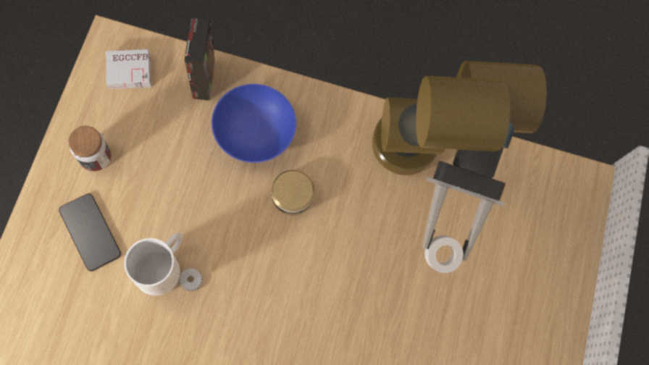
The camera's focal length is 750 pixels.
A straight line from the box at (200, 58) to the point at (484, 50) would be one hundred twenty-four centimetres long.
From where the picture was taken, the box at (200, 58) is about one hundred thirty-seven centimetres away.
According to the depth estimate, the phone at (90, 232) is one hundred forty-three centimetres from the camera.
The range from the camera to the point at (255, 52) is two hundred twenty-eight centimetres.
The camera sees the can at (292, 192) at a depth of one hundred forty-six centimetres.
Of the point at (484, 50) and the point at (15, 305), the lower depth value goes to the point at (15, 305).
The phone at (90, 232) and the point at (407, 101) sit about sixty-six centimetres from each other.
